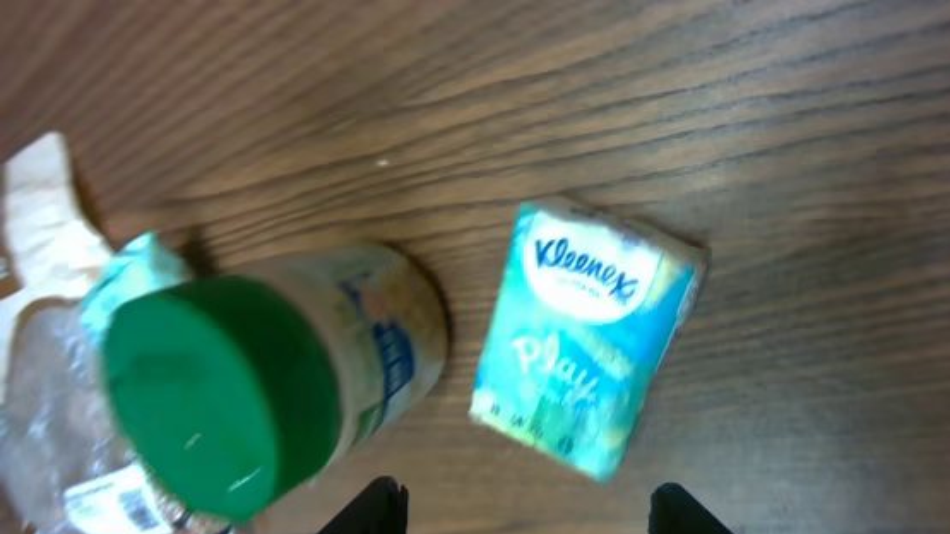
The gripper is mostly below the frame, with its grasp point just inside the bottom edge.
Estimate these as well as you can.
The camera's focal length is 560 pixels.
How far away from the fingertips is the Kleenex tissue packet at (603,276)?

approximately 70 mm

